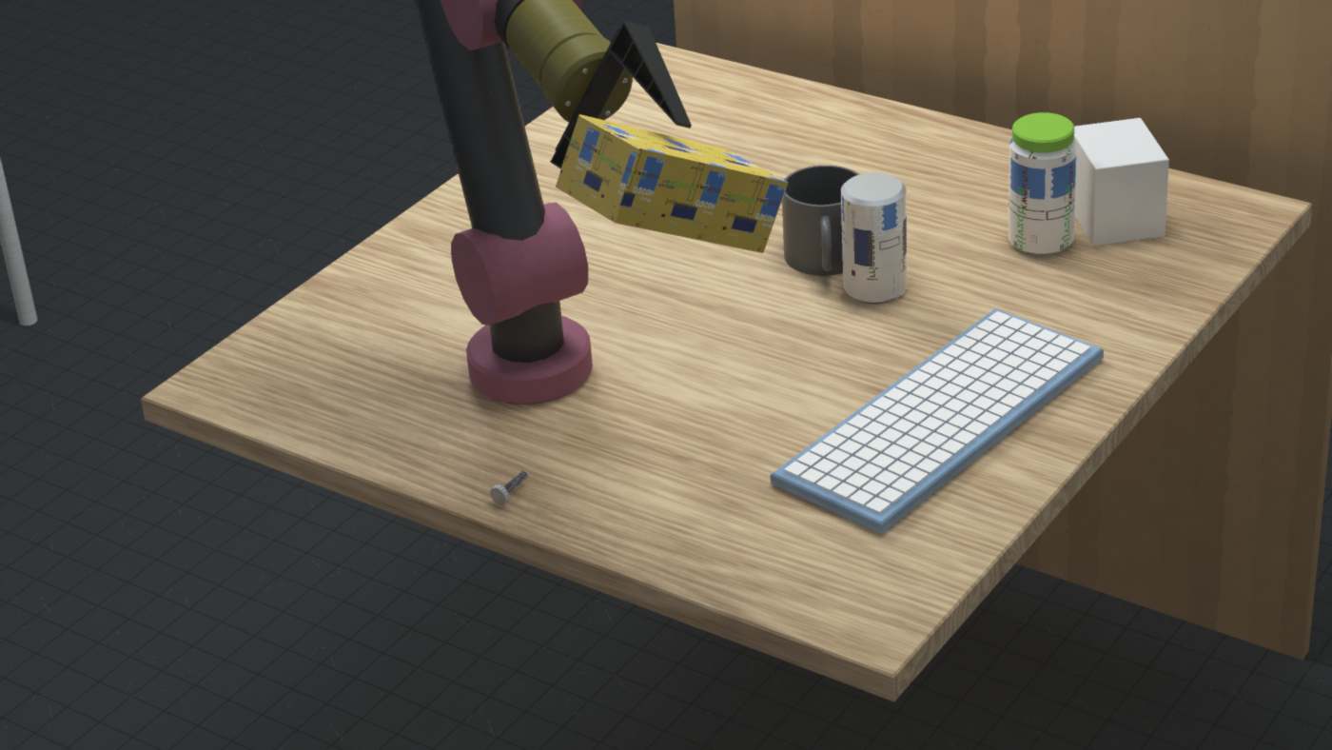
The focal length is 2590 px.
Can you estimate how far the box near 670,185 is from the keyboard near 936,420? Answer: Approx. 1.6ft
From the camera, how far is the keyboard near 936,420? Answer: Approx. 8.1ft
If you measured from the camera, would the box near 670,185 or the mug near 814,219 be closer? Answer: The box
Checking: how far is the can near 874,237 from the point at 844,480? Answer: Approx. 1.1ft
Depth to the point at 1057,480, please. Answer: Approx. 7.9ft
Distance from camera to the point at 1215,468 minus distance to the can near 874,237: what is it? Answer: Approx. 1.7ft
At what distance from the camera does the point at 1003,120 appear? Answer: Approx. 10.0ft
